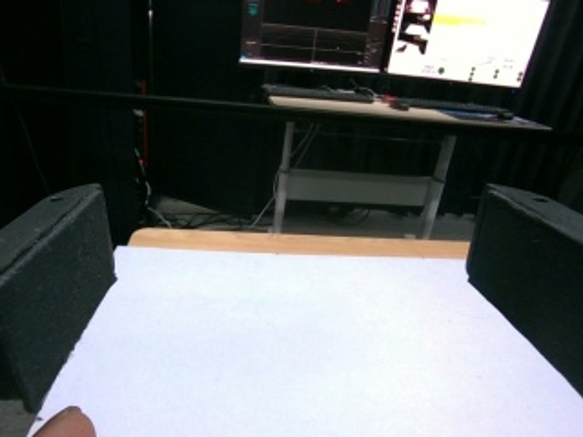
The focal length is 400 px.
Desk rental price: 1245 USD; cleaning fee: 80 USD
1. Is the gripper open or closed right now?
The gripper is open.
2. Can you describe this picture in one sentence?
Two dark gripper jaws frame a wooden-edged table covered with a plain white sheet, with a desk holding two lit screens in the dark background.
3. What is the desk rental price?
1245 USD
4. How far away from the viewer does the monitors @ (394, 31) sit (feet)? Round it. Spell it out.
Six feet.
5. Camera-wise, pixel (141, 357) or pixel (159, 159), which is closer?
Pixel (141, 357).
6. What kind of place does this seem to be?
It looks like a dim indoor workspace with dark walls or curtains and a computer desk.
